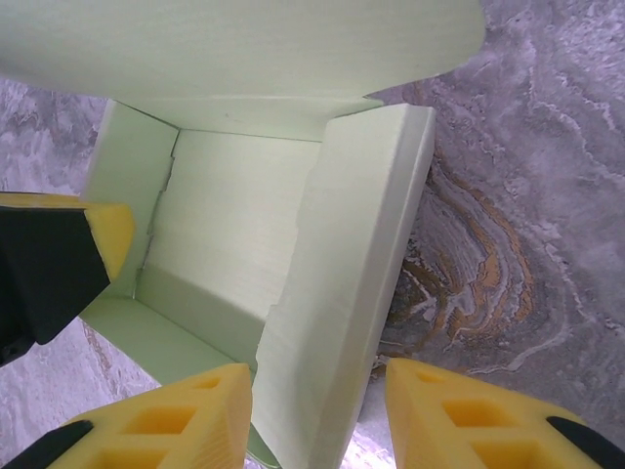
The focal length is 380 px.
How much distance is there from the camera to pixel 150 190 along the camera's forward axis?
208 millimetres

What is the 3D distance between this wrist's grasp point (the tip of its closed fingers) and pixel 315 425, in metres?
0.02

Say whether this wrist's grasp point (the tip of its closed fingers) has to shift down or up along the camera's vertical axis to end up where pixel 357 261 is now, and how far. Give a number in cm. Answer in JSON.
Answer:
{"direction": "up", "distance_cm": 2.9}

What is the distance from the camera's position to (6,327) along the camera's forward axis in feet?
0.49

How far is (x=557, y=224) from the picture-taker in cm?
10.6

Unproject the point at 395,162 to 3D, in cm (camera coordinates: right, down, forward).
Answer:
(2.0, -1.7, 9.2)

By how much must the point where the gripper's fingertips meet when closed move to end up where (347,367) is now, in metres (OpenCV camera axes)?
(0.007, -0.001, 0.004)

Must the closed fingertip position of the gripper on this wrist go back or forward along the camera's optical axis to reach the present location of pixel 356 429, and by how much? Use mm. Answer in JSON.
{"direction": "forward", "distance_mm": 41}

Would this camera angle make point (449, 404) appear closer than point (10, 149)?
Yes

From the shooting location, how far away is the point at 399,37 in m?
0.07

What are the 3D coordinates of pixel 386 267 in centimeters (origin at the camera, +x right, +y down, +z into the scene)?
(1.8, 0.8, 9.6)

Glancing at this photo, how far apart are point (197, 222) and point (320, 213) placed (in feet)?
0.35

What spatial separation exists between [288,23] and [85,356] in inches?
10.19

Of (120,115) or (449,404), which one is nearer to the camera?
(449,404)

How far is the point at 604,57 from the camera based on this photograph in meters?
0.10

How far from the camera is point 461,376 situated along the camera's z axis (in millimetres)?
79

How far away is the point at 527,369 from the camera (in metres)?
0.11

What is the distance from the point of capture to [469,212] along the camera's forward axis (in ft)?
0.40

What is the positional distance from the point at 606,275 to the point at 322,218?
0.08 meters

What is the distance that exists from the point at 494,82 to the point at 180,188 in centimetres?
15.8

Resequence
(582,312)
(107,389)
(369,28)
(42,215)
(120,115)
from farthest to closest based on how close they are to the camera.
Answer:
(107,389) > (120,115) > (42,215) > (582,312) > (369,28)

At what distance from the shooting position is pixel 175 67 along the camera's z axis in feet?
0.36

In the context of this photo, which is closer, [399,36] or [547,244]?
[399,36]

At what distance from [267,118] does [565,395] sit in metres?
0.13

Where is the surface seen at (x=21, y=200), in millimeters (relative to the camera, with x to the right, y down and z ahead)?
(-124, -15, 161)

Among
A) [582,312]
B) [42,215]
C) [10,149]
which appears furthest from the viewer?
[10,149]

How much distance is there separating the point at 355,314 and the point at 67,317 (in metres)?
0.14
